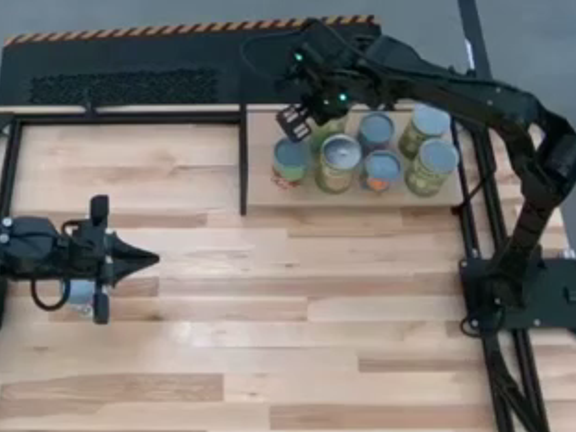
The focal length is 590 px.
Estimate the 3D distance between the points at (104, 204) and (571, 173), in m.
0.614
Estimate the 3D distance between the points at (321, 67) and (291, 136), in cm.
13.4
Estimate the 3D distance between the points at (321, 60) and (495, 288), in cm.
46.4
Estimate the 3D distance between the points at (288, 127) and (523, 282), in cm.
43.0
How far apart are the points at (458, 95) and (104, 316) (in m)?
0.541
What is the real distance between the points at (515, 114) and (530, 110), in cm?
2.1
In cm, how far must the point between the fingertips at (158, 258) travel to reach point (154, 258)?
1.0
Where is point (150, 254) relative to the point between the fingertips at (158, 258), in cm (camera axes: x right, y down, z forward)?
-1.0, -0.6, -0.8
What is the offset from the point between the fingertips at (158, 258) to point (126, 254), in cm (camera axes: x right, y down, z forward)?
-4.6, -0.7, -1.1
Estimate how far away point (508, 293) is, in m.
0.926
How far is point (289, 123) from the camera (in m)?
0.919
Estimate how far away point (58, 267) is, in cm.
83.1
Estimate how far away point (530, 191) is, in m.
0.724
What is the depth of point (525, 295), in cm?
93.8
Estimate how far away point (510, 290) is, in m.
0.918
